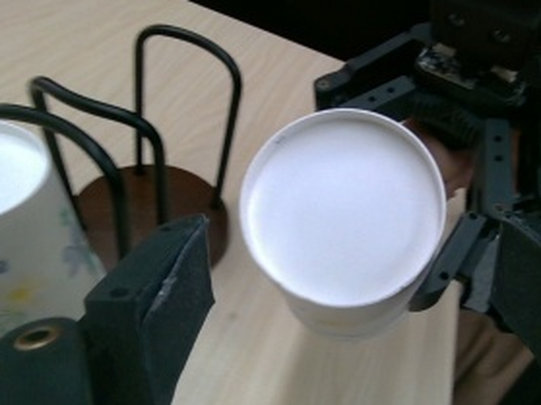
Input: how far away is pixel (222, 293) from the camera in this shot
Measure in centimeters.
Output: 28.2 centimeters
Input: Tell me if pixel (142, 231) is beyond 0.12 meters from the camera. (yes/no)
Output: yes
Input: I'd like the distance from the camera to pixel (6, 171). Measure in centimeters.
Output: 14.9 centimeters
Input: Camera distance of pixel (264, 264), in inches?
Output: 4.2 inches
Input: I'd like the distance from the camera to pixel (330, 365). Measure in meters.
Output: 0.259 meters
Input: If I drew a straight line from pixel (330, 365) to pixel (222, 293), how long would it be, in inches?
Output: 3.3 inches
